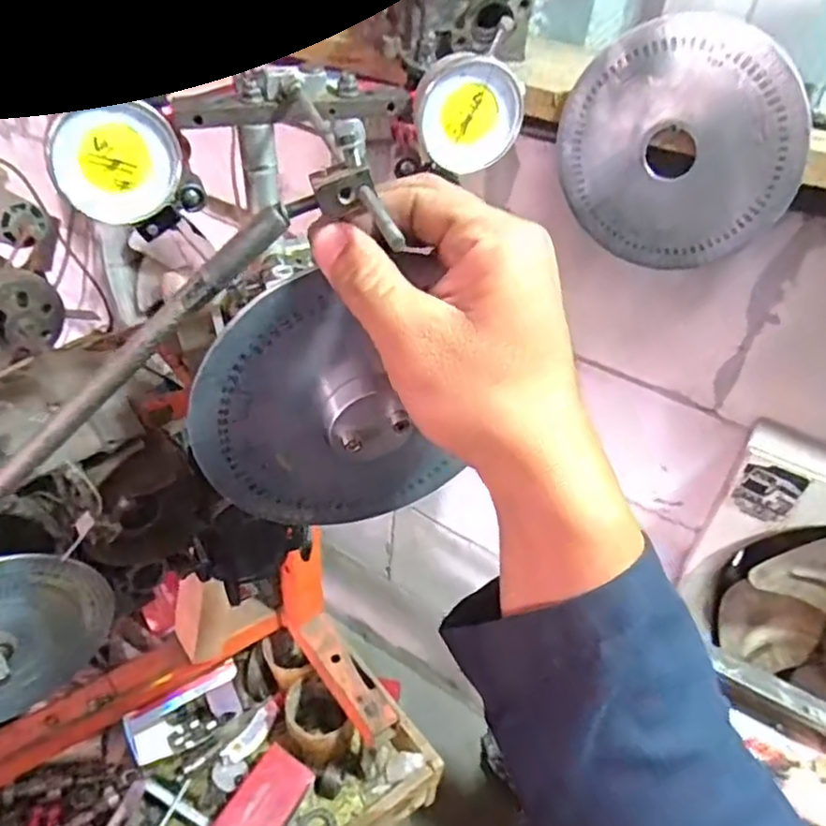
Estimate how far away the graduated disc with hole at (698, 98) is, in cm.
46.3
